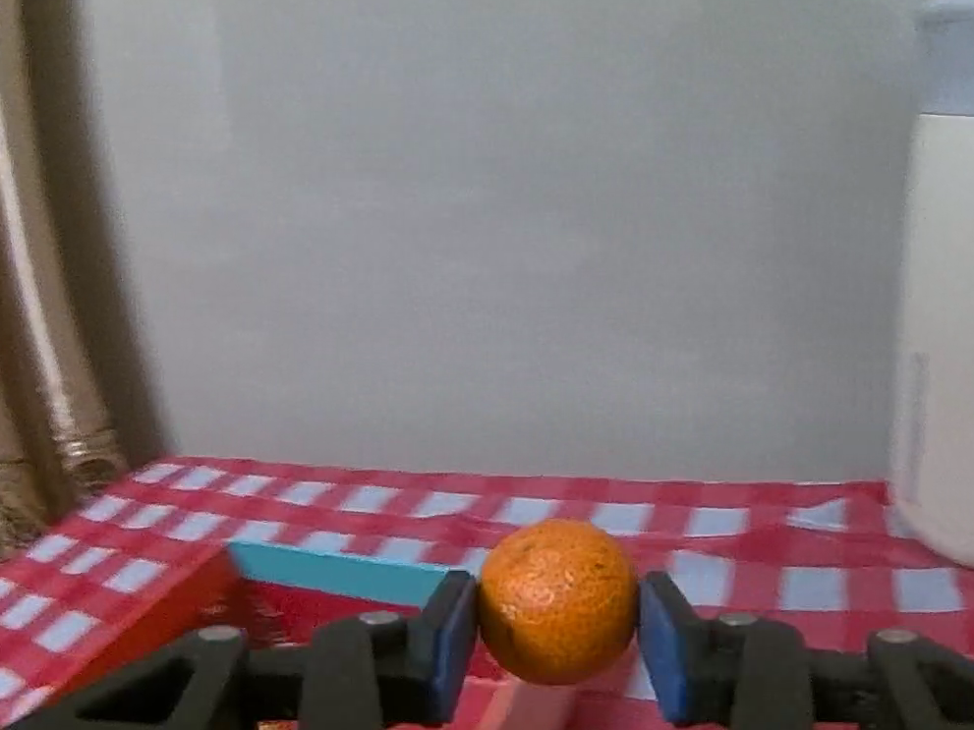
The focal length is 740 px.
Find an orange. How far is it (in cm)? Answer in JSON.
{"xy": [556, 588], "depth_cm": 11.9}
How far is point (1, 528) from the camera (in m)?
0.54
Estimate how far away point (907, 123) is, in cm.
36.8
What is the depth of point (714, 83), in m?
0.40
